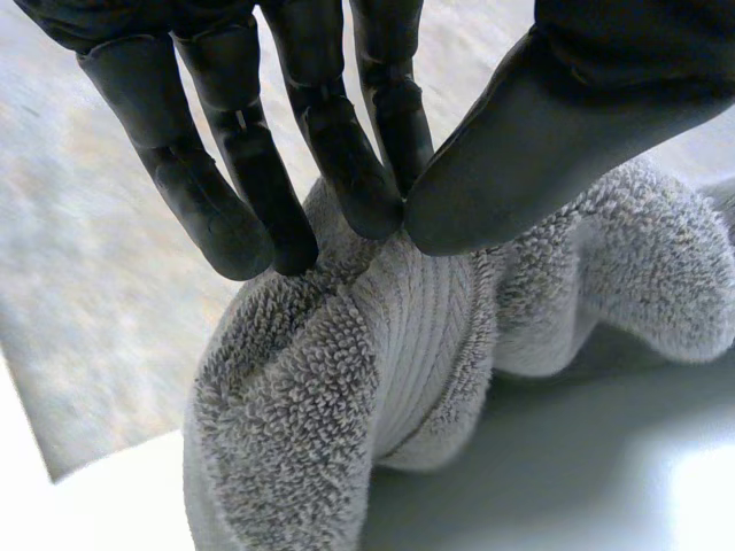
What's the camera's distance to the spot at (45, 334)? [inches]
23.6 in
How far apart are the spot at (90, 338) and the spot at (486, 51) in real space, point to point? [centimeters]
74.0 cm
